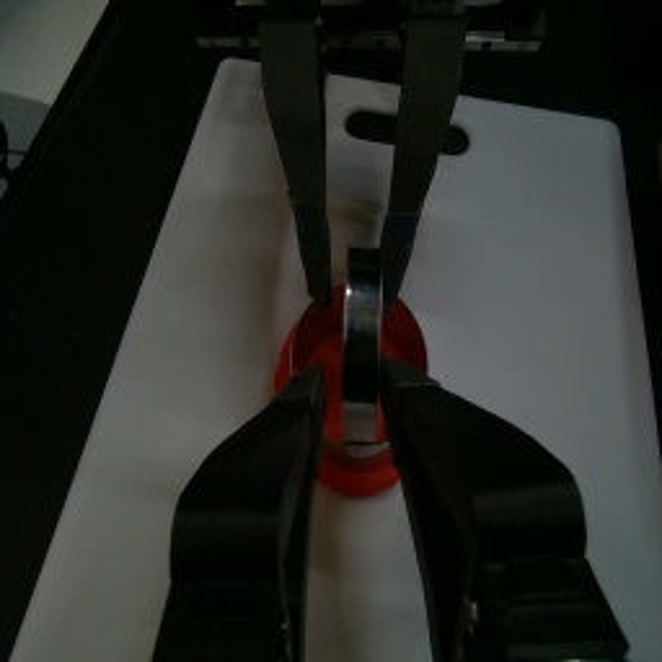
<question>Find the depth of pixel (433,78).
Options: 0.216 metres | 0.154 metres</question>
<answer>0.154 metres</answer>
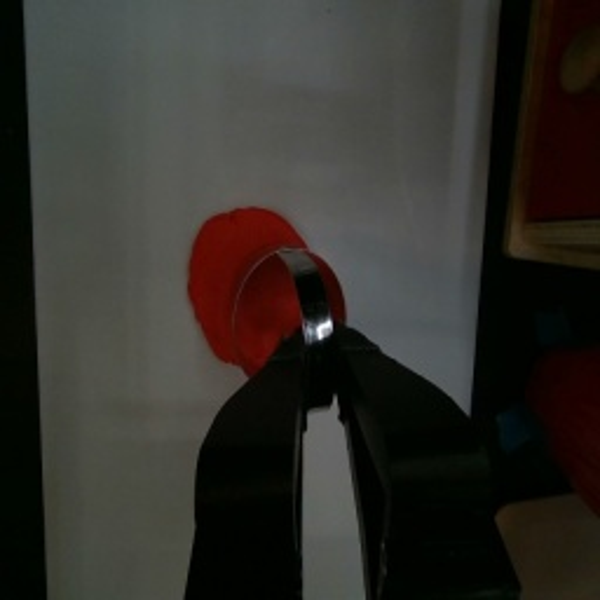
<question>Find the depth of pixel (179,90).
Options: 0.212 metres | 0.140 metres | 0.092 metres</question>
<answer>0.212 metres</answer>
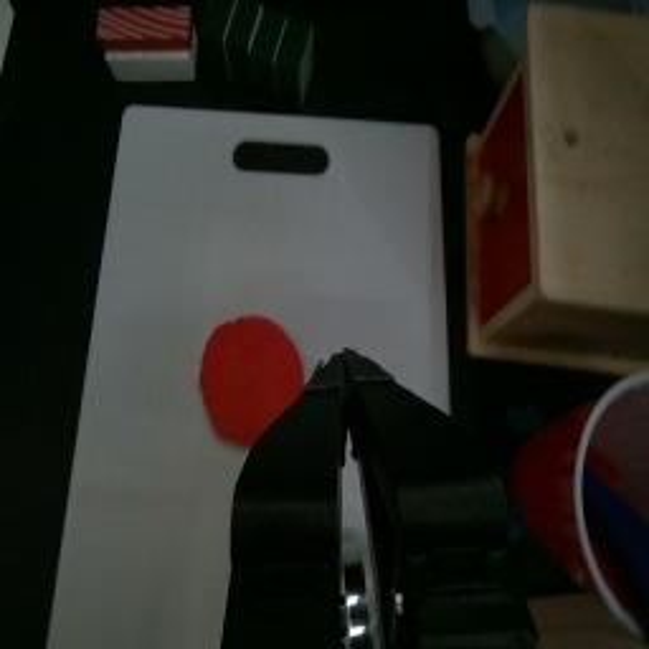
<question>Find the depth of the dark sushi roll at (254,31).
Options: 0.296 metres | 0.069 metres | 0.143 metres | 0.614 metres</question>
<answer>0.296 metres</answer>
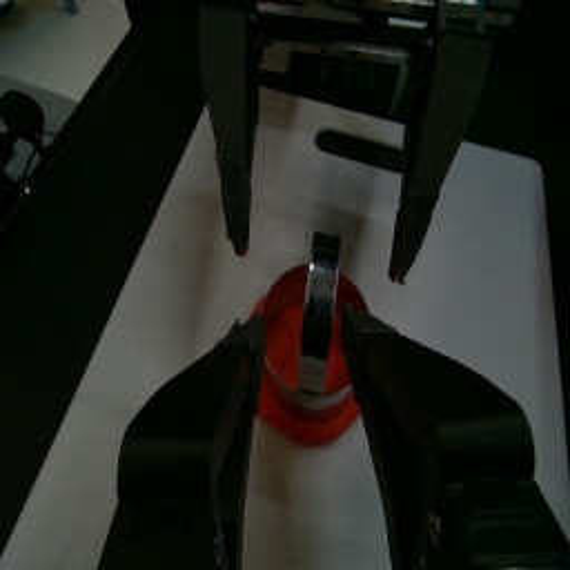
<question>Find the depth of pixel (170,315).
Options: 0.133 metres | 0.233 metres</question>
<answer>0.233 metres</answer>
